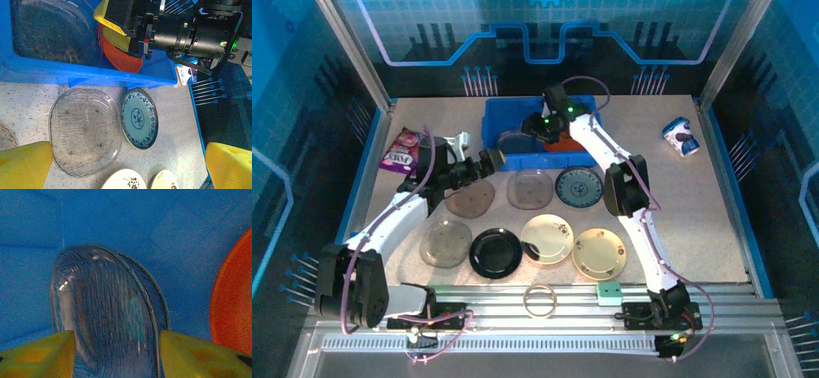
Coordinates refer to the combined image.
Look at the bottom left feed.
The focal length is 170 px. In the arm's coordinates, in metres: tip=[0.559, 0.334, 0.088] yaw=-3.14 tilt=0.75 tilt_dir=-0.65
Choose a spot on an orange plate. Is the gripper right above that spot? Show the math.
Orange plate: at (234, 301)
Where the gripper would land: (160, 315)
Gap right in the picture: about 0.052 m
Gap up in the picture: about 0.019 m
Picture right, in the arm's axes = (cos(yaw), sin(yaw)) = (cos(-3.14), sin(-3.14)) = (-1.000, -0.002)
Picture up, in the arm's axes = (-sin(yaw), cos(yaw)) = (0.002, -1.000)
Move = gap right * picture right + gap up * picture up = 0.052 * (-1.000, -0.002) + 0.019 * (0.002, -1.000) = (-0.052, -0.019) m
Goal = tip + move = (0.559, 0.334) + (-0.052, -0.019) = (0.507, 0.315) m
Length of the move = sqrt((-0.052)^2 + (-0.019)^2) = 0.055 m
Lined up (within 0.02 m)? 0.055 >= 0.02, so no
